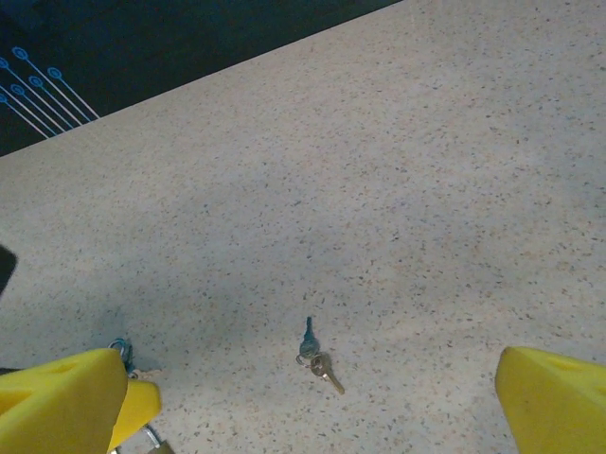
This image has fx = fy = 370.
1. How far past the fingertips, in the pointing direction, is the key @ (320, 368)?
Around 5.0 inches forward.
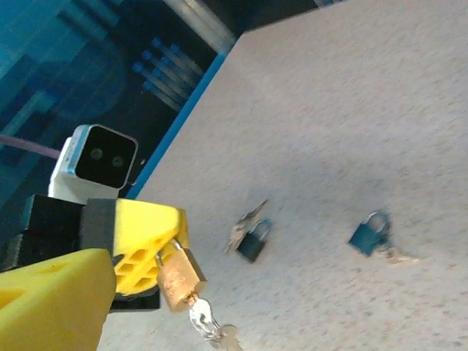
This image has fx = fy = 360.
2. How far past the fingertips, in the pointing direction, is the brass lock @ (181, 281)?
Around 2.8 inches forward.
